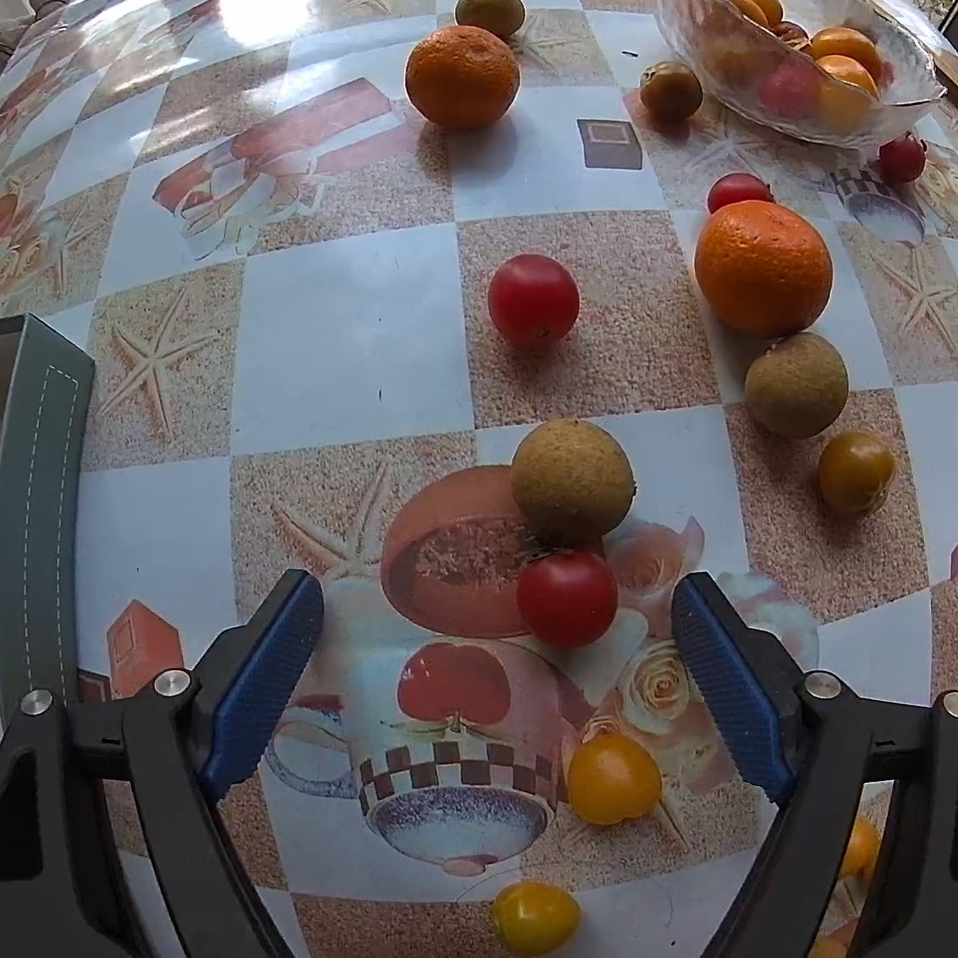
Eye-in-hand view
### If the image were rotated 90 degrees clockwise, would the brownish fruit at <858, 466> be above or below the yellow tomato at <613, 780>?
below

### Which direction of camera yaw, left or right, would bring the brownish fruit at <858, 466> closer to the middle of the image?
right

